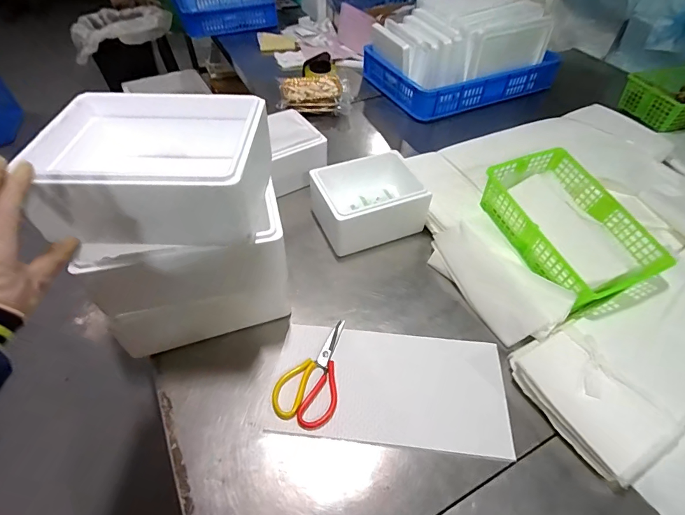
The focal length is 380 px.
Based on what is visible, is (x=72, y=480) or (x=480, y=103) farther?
(x=72, y=480)

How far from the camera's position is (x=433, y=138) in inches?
51.15

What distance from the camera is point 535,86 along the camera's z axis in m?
1.295

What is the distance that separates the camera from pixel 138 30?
7.482 feet

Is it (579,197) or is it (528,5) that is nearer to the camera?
(579,197)

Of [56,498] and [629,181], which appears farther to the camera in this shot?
[56,498]

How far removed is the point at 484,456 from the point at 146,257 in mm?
593

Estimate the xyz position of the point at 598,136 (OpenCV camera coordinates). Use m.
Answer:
(0.705, -0.334, 1.057)

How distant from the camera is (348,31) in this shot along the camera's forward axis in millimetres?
1586

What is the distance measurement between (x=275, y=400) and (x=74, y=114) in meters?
0.546

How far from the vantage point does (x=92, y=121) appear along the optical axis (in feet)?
2.038

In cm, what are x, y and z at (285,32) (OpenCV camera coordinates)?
(-25.3, -99.7, 170.4)

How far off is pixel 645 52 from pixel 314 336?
221.1 centimetres

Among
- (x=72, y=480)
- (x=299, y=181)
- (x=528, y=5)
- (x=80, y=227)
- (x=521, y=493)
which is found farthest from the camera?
(x=72, y=480)

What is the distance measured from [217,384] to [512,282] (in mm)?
585

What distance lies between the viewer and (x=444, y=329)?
0.737 meters

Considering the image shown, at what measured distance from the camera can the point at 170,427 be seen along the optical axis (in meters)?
0.620

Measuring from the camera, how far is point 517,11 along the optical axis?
1.170 m

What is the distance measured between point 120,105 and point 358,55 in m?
1.152

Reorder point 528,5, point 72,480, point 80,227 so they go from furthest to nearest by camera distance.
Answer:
point 72,480 → point 528,5 → point 80,227

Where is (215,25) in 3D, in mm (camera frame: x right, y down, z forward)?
(-548, -999, 1659)

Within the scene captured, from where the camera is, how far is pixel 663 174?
1002 millimetres

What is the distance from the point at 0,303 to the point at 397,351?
56.9cm
